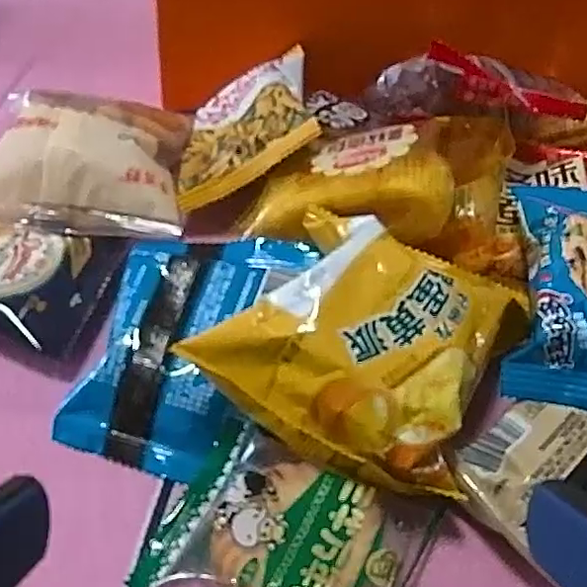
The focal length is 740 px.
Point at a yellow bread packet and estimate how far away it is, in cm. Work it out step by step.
Pixel: (362, 360)
Edge pixels: (299, 455), (410, 248)
Apparent size = √((410 − 299)² + (455 − 248)²) = 235 px
Physical size ≈ 7.0 cm
Distance = focal length × physical size ÷ apparent size = 740 × 7.0 ÷ 235 = 22.0 cm
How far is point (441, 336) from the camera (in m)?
0.209
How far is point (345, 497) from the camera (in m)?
0.202
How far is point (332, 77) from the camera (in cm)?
36.0
